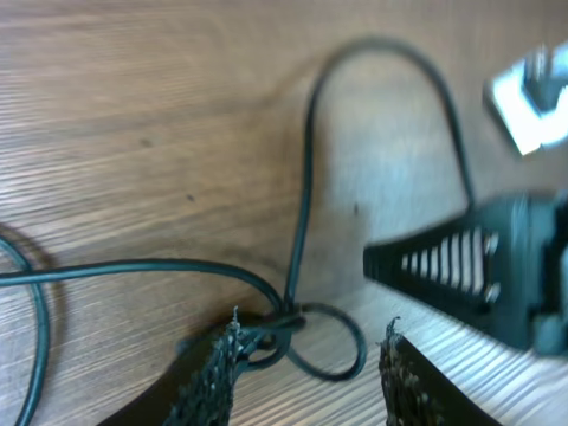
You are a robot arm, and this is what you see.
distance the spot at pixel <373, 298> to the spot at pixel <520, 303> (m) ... 0.129
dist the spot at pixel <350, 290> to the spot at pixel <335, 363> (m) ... 0.051
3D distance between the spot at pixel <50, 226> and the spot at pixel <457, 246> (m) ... 0.196
